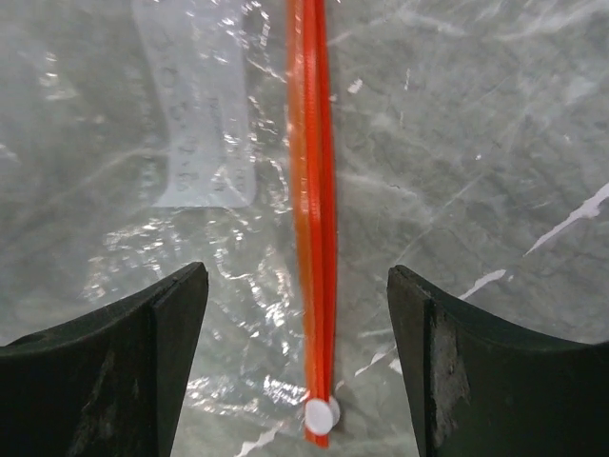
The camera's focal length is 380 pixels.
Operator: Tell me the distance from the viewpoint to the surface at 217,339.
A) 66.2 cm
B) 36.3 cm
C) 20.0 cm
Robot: C
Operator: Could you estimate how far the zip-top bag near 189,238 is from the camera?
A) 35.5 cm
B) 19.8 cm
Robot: B
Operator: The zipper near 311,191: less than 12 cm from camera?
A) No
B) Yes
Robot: A
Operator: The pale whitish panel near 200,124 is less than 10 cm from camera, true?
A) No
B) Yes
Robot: A
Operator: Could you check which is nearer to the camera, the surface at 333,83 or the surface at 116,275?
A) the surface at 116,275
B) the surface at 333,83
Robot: B
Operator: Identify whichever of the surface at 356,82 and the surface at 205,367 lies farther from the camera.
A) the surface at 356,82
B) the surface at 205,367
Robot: B
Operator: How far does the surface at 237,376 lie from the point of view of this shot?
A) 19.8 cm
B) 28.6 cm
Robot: A
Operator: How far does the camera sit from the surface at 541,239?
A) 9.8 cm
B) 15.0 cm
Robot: B
